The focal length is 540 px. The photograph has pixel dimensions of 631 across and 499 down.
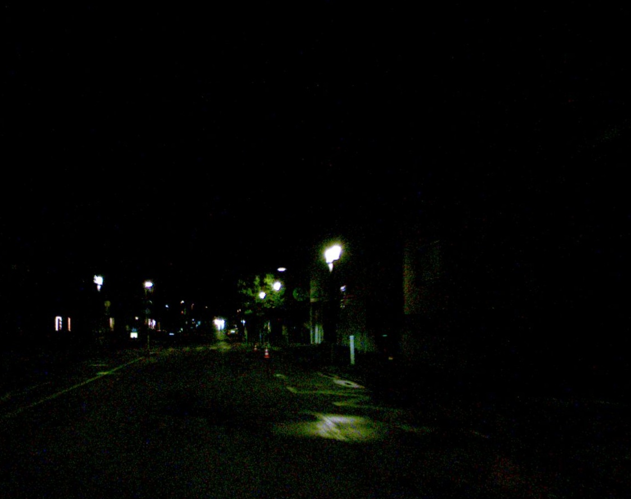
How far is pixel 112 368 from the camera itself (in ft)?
64.1

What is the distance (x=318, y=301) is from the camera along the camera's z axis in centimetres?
3685

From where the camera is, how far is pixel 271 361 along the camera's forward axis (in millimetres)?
23039

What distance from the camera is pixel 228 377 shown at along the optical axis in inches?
639

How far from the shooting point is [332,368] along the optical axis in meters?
19.2

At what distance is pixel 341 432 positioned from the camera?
7.80m

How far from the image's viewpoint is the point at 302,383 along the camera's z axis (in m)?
14.3

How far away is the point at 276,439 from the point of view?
7212mm
